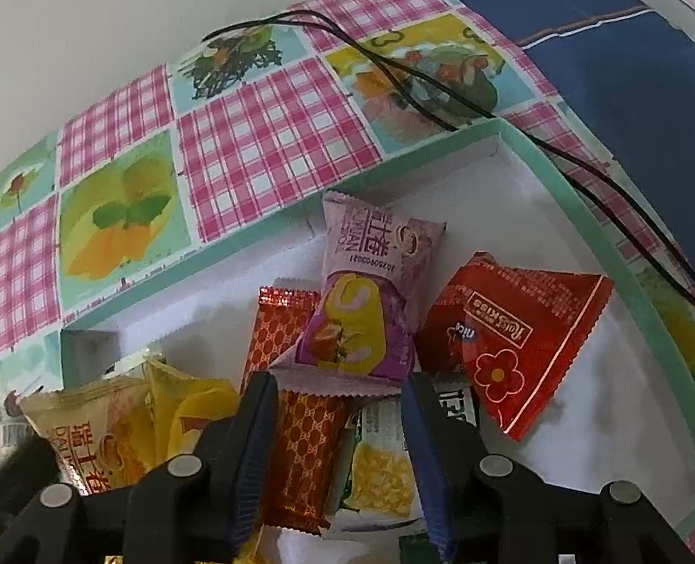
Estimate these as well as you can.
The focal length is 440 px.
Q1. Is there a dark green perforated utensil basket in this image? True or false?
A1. false

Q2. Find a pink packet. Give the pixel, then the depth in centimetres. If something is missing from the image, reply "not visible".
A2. 370,279, 17 cm

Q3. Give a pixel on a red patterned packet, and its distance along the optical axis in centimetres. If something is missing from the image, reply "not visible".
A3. 306,450, 19 cm

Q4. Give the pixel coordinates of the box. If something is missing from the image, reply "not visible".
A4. 613,251

